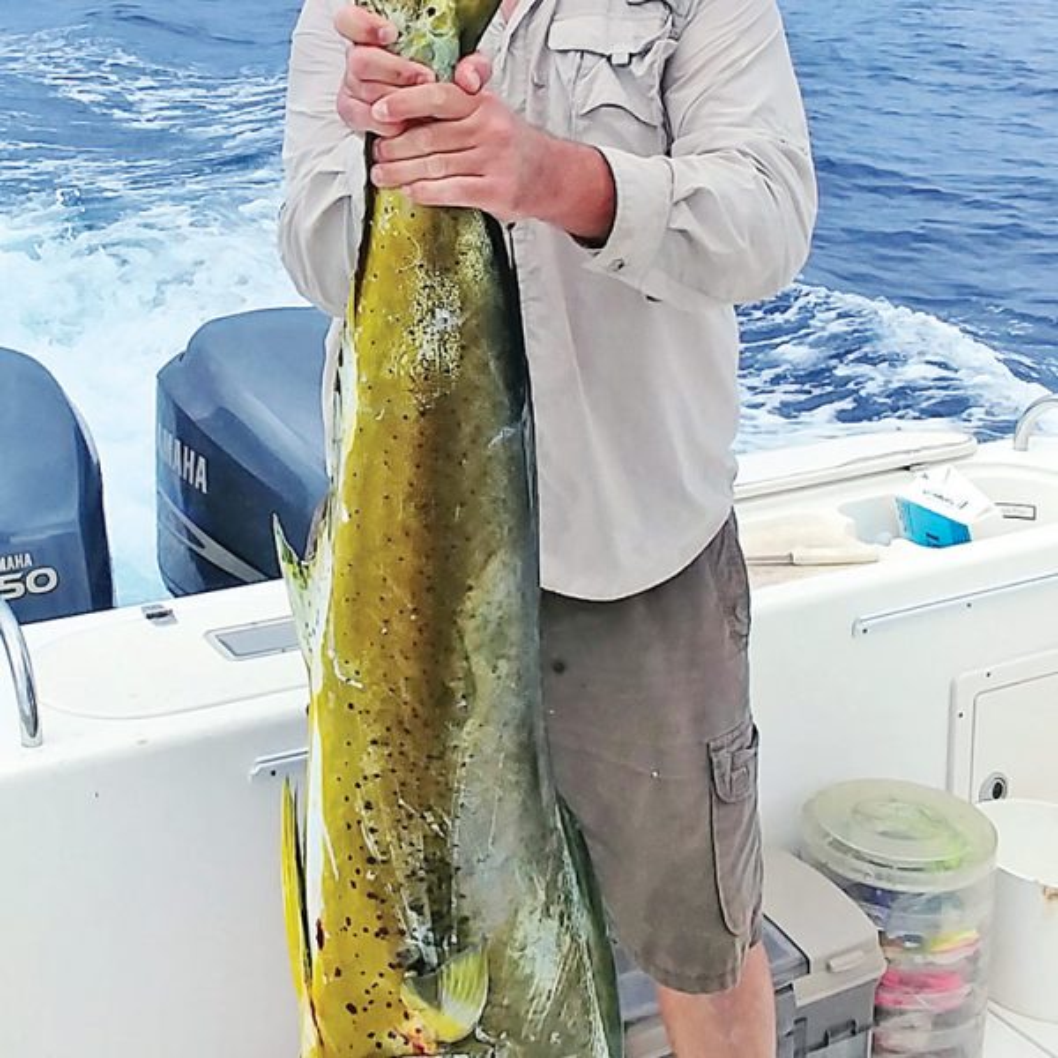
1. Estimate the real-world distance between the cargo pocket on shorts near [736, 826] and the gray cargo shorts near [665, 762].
Around 0.12 metres.
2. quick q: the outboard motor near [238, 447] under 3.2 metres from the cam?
Nope.
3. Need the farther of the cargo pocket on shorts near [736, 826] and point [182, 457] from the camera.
Point [182, 457].
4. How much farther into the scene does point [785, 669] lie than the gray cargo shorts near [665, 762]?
Around 0.81 metres.
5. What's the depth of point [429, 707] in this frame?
Around 2.13 metres.
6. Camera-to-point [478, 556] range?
Around 2.12 metres.
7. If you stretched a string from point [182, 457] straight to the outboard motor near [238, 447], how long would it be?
Around 0.20 metres.
